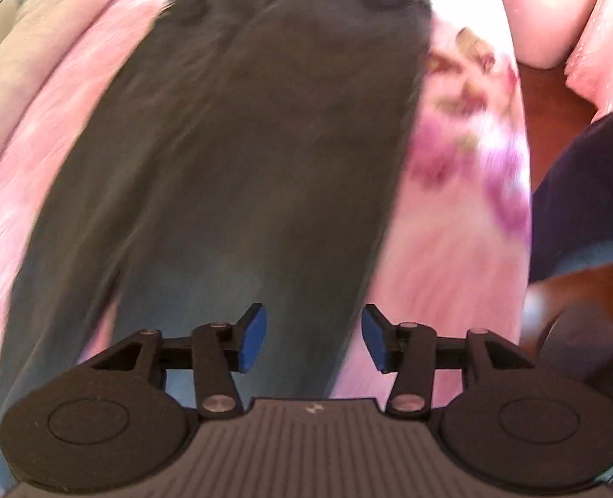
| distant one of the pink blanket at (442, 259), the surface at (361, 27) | The surface at (361, 27). |
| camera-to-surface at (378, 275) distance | 0.23 m. |
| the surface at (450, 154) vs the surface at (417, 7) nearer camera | The surface at (450, 154). |
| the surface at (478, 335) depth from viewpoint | 0.09 m. |
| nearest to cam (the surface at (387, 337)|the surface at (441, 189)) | The surface at (387, 337). |
